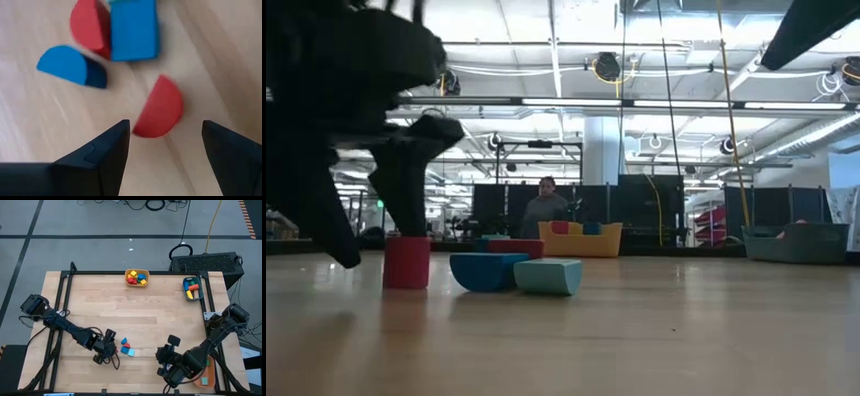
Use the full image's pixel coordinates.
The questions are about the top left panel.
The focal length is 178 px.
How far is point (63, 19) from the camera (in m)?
0.150
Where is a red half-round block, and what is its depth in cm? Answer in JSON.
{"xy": [158, 109], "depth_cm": 10.5}
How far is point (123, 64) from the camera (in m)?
0.136
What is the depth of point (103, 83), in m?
0.131
